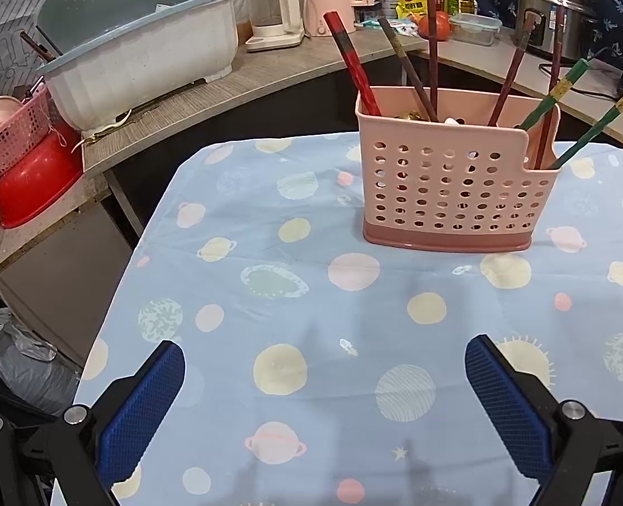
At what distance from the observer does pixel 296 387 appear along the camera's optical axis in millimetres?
263

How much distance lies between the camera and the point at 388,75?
81.9 centimetres

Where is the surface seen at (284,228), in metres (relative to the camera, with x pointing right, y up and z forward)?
(-0.030, 0.027, 0.378)

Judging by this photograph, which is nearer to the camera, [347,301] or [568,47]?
[347,301]

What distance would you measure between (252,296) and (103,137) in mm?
454

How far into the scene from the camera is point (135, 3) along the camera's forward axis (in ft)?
1.795

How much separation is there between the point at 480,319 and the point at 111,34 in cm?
65.7

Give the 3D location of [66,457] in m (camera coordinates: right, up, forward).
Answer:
(-0.052, -0.044, 0.049)

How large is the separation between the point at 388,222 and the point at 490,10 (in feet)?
4.296

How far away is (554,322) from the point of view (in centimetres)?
25.4

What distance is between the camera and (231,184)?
43.9 centimetres

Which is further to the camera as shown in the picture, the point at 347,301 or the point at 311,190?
the point at 311,190

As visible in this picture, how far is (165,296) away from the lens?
343 millimetres

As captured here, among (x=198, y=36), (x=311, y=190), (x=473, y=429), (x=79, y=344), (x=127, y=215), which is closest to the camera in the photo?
(x=473, y=429)

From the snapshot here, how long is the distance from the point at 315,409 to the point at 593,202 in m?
0.410

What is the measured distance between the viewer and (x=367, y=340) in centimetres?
28.3

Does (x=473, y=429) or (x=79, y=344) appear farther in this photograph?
(x=79, y=344)

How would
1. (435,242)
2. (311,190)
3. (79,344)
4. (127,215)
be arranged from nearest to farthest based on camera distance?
(435,242), (311,190), (127,215), (79,344)

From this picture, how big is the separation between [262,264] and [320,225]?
3.03 inches

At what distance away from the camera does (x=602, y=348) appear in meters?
0.223

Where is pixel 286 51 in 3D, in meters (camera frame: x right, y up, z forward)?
(-0.064, 0.477, 0.716)

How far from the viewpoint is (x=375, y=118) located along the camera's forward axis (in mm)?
242

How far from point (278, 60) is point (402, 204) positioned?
546 millimetres
